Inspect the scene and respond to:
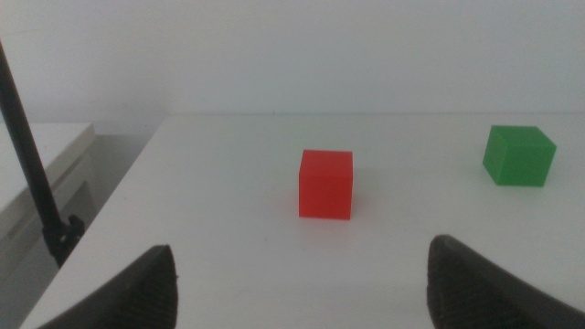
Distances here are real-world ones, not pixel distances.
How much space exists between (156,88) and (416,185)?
0.41 meters

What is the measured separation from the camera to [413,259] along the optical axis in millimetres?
366

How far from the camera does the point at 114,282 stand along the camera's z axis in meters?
0.09

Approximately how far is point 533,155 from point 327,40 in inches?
11.98

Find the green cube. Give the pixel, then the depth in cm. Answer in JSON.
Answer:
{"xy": [519, 156], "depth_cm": 45.3}

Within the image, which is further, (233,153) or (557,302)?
(233,153)

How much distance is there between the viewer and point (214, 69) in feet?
2.02

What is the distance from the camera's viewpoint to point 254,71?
2.021ft

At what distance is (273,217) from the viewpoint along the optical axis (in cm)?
42.3

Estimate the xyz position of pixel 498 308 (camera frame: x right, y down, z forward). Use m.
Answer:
(0.041, 0.028, 0.082)

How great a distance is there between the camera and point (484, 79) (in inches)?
24.16

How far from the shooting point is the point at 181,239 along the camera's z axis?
0.40 metres

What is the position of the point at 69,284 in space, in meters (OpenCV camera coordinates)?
(-0.186, 0.101, 0.349)

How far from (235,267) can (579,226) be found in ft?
1.08

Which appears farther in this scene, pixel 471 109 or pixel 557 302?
pixel 471 109

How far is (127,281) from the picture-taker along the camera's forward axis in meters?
0.09

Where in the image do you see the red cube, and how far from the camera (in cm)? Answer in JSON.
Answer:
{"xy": [325, 184], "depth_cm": 40.2}

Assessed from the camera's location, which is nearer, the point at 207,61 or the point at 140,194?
the point at 140,194

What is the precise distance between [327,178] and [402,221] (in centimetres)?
8.9

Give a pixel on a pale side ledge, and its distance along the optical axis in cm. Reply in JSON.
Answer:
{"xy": [46, 145], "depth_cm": 57.7}
